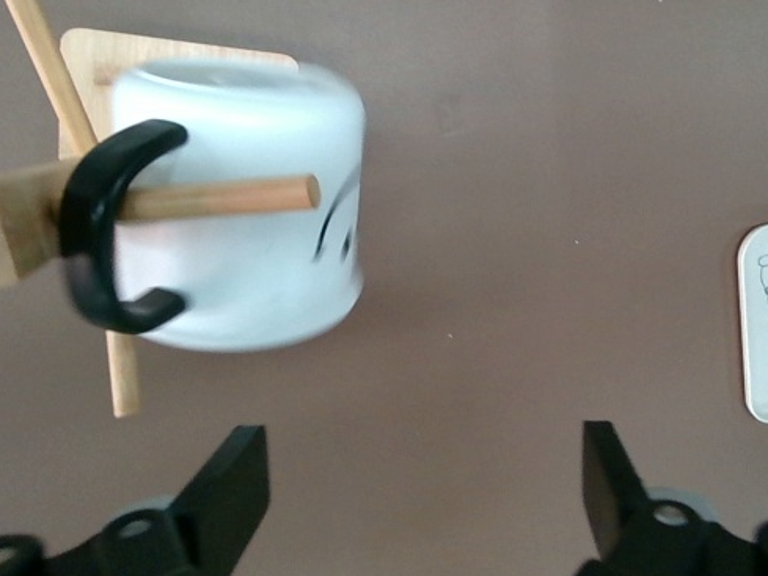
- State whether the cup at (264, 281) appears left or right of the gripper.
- left
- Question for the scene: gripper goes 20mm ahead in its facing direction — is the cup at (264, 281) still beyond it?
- yes
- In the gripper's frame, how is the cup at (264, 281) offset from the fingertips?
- 58mm left, then 36mm up, then 44mm forward
